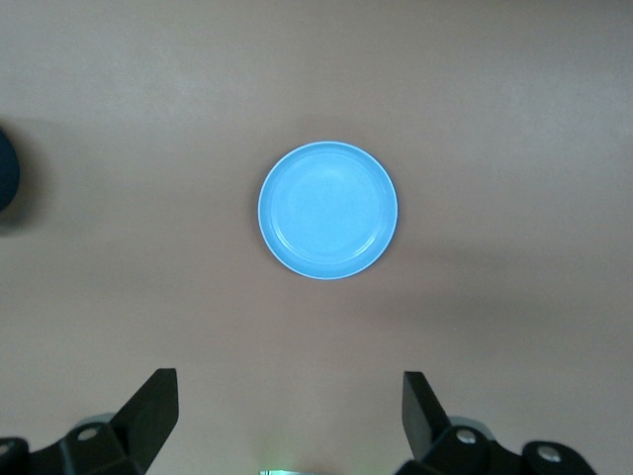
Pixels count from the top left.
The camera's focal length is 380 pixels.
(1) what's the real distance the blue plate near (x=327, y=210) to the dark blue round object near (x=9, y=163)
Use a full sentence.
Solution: distance from the blue plate near (x=327, y=210) to the dark blue round object near (x=9, y=163) is roughly 45.5 cm
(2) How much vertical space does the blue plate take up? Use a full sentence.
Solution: As it sits, the blue plate is 1.6 cm tall.
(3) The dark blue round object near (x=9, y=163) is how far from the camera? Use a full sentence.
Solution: From the viewpoint of this photo, the dark blue round object near (x=9, y=163) is 53.4 cm away.
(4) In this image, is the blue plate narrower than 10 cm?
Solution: No
